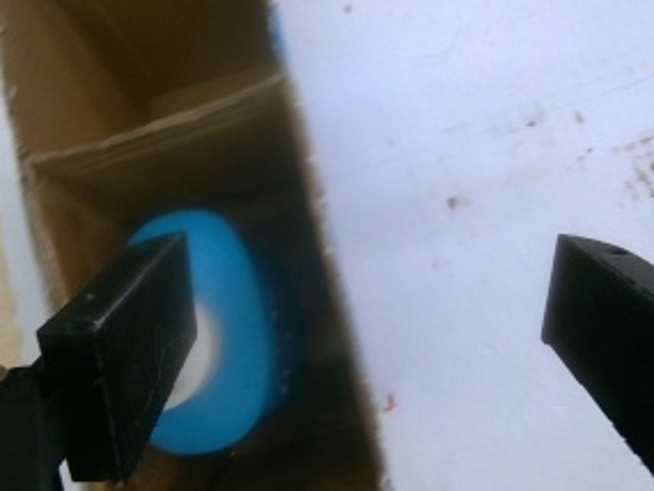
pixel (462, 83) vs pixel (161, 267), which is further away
Pixel (462, 83)

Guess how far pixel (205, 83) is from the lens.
About 0.340 meters

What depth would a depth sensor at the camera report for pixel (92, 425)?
About 0.071 meters

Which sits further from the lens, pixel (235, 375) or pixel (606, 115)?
Pixel (606, 115)

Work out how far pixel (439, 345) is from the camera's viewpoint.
About 0.318 meters

